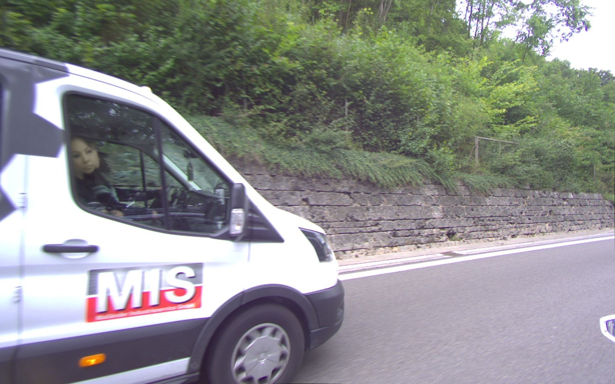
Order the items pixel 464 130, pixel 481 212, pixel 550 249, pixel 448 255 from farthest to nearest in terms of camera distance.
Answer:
pixel 464 130
pixel 481 212
pixel 550 249
pixel 448 255

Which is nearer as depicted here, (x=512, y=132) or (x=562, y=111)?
(x=512, y=132)

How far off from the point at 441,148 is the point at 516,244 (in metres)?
3.57

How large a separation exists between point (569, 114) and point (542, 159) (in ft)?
25.0

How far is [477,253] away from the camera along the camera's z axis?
26.1 feet

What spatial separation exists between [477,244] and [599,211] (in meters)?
11.5

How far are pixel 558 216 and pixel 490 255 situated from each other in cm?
815

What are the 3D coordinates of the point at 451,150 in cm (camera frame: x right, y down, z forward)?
(501, -148, 1116)

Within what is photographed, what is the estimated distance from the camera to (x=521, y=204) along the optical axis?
11.9 m

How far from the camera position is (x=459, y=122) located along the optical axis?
10435 mm

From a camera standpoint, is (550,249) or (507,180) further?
(507,180)

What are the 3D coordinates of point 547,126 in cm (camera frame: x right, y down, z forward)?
(1127, -308, 1492)

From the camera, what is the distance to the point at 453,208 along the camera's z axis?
9.63 m

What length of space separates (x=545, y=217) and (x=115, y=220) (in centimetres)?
1504

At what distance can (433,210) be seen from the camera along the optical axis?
9.16 metres

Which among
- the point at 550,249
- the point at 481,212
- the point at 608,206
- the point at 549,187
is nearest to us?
the point at 550,249

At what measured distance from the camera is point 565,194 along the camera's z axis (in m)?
14.2

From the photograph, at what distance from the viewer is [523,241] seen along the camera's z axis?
10.2 meters

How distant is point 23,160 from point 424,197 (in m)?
8.59

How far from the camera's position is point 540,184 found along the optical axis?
1360 centimetres

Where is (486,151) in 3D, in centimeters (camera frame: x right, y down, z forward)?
(665, -153, 1186)

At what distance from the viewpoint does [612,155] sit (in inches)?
739

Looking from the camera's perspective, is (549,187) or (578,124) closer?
(549,187)
